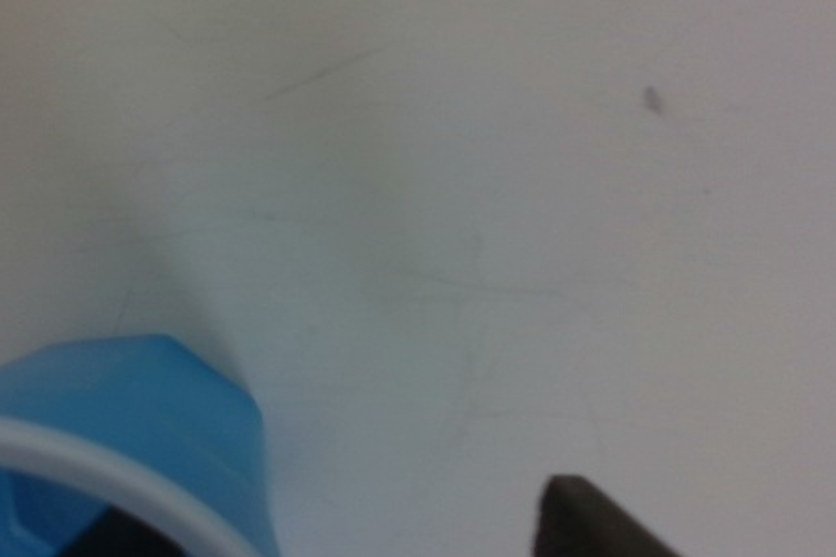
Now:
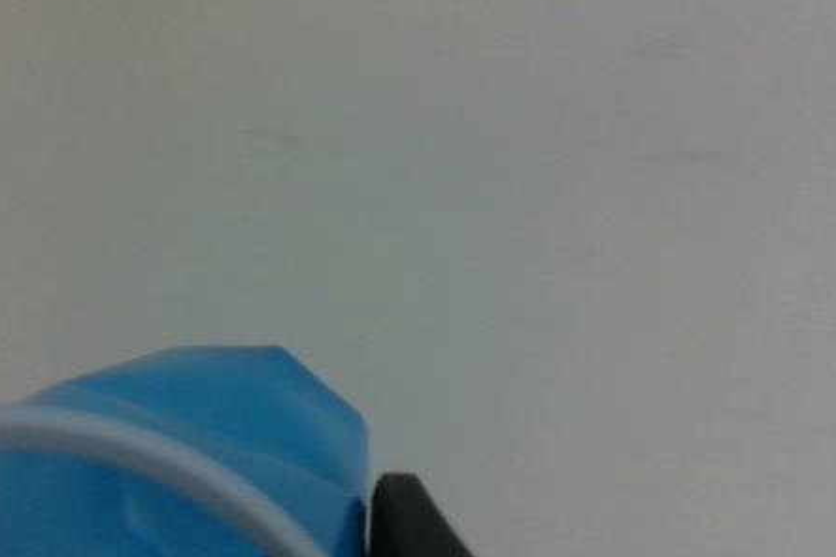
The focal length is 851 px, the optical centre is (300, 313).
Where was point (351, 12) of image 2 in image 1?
out of view
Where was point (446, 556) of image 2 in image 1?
on the gripper
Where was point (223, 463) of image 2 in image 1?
moved
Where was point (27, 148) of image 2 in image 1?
out of view
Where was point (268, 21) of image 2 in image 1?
out of view
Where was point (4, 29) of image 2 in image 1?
out of view
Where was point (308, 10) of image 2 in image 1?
out of view
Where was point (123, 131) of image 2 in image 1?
out of view
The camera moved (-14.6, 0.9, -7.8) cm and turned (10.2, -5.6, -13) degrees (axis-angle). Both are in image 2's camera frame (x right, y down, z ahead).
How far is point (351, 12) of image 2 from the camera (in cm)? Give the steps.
In image 1: out of view, so can't triangulate
Estimated depth ≈ 23.6 cm
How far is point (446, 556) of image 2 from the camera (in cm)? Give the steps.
In image 1: it moves with the camera, so can't triangulate
Estimated depth ≈ 9.3 cm
